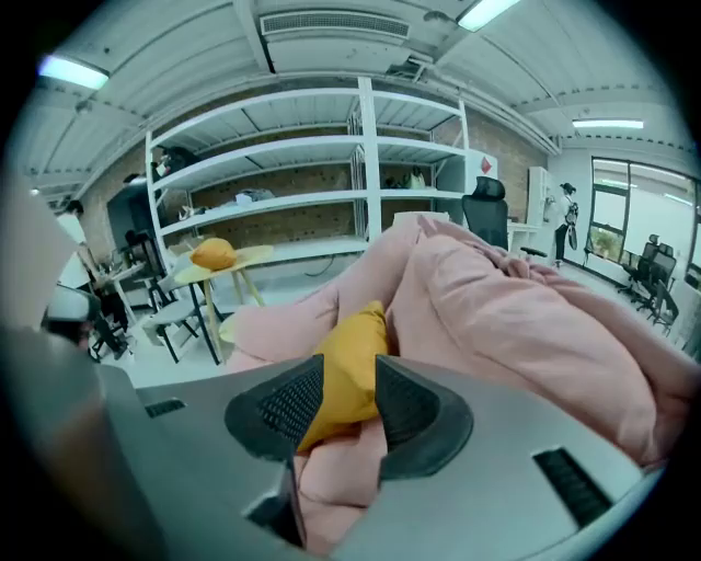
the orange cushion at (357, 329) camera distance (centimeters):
26
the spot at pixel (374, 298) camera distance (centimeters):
40
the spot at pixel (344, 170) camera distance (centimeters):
168
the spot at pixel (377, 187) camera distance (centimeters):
121
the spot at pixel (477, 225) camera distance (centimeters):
110
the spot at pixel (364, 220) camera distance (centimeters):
185
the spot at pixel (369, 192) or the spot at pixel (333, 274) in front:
spot at pixel (369, 192)
